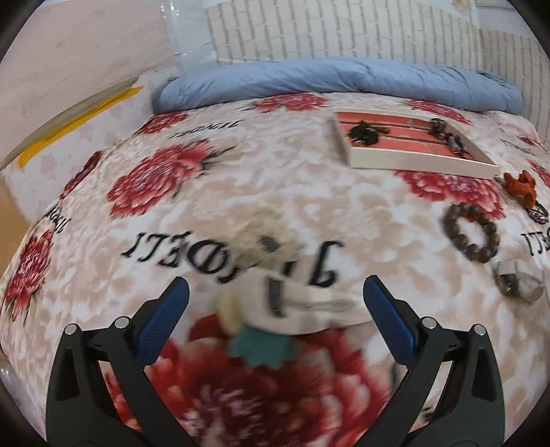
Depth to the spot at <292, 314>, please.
Roughly 13.6 centimeters from the viewpoint.
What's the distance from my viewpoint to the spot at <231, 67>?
That's 78.9 centimeters.
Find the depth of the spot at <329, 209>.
Depth: 24.5 centimeters.
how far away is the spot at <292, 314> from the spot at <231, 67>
roughly 103.2 centimeters
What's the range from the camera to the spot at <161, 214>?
About 28.3 centimeters.
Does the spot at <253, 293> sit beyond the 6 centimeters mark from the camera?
yes
